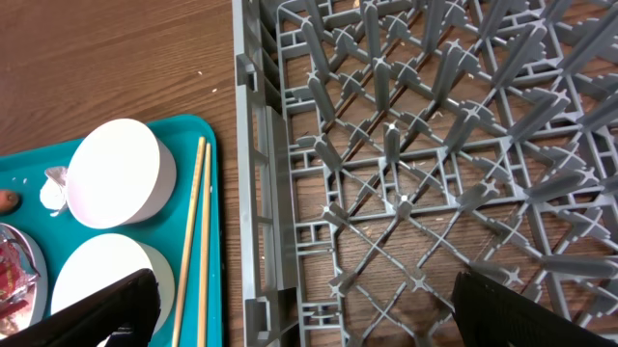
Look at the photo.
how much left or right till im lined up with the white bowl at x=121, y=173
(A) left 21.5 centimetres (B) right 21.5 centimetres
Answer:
(A)
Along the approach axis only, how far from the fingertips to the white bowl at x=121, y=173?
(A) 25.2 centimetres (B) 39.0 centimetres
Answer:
(A)
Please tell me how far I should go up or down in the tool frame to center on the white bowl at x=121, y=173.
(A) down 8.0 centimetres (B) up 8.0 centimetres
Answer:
(A)
